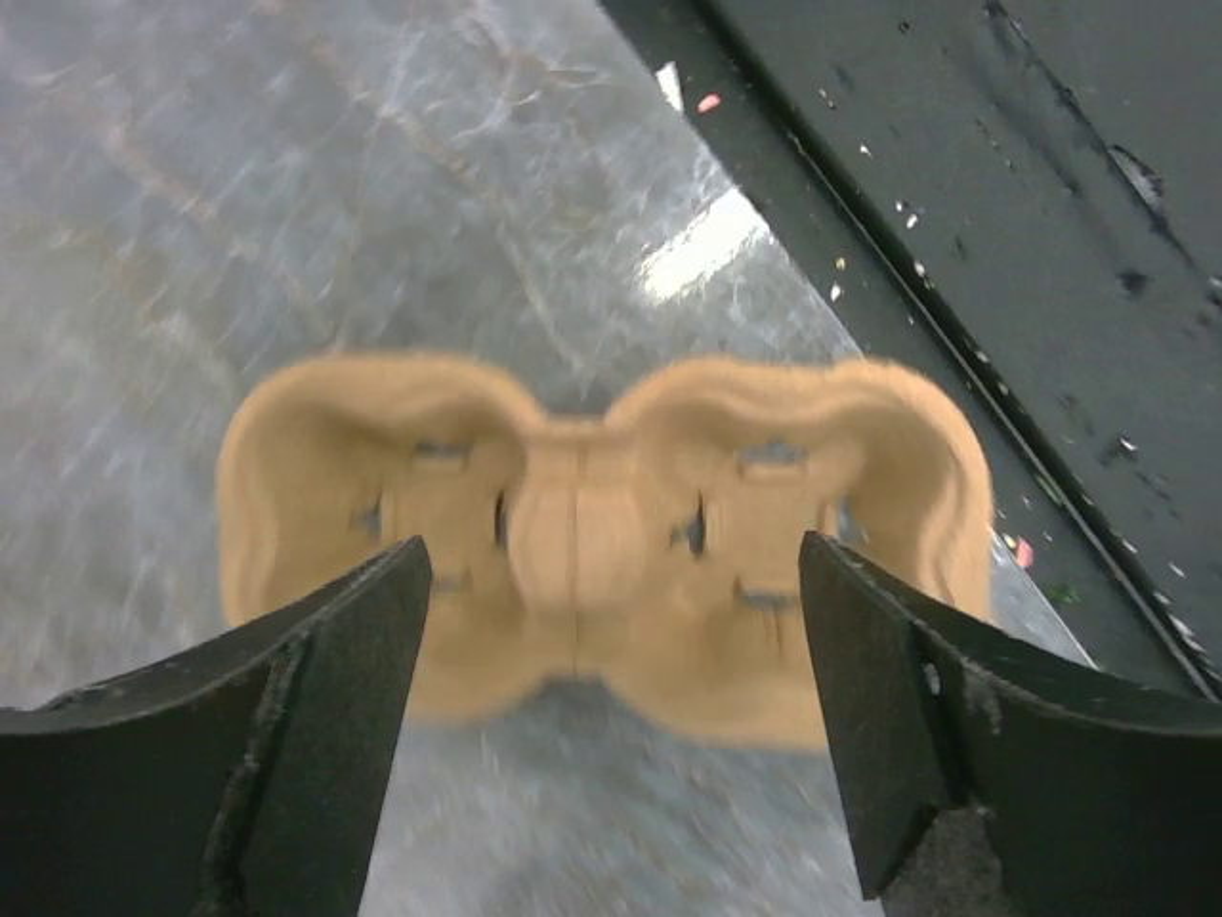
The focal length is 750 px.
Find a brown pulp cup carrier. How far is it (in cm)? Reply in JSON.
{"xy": [617, 545], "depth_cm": 20.2}
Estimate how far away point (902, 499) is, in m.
0.204
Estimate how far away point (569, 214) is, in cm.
23.9
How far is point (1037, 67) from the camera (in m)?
0.213
